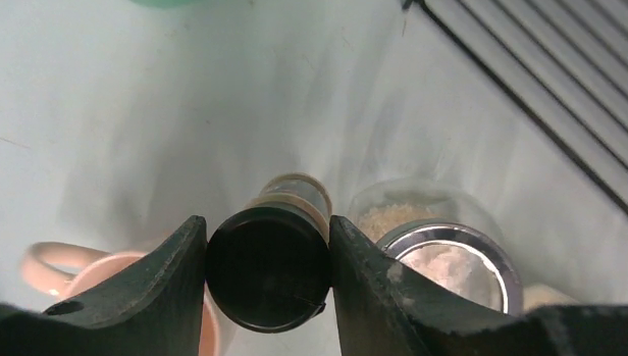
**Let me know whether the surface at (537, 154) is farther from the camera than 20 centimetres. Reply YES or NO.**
YES

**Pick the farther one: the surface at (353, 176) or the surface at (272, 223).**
That would be the surface at (353, 176).

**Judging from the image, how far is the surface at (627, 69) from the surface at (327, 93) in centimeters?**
Close to 18.9 centimetres.

